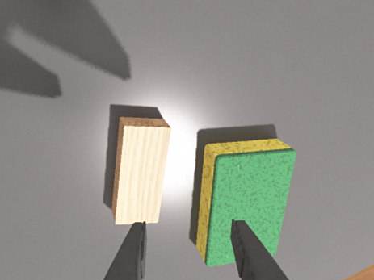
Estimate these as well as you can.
end effector lateral offset to the block located at <140, 169> ... left 0.03 m
the block located at <140, 169> camera distance ... 0.25 m
